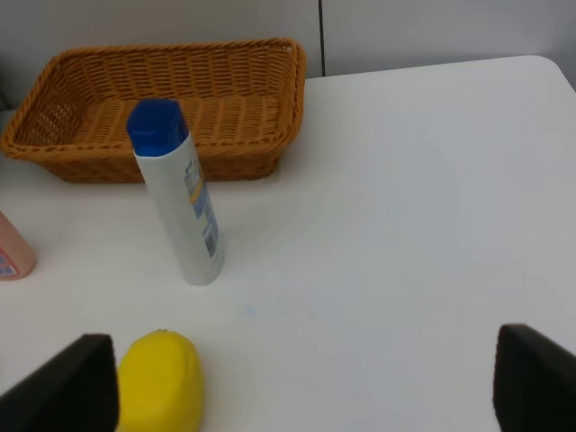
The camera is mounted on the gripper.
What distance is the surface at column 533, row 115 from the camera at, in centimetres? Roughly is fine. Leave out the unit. 58
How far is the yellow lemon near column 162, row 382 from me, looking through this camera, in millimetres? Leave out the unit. 357
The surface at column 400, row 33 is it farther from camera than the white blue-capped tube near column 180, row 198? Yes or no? yes
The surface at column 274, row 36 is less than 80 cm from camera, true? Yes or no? yes
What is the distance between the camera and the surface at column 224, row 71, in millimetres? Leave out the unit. 641
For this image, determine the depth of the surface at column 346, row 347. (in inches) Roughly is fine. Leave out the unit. 16
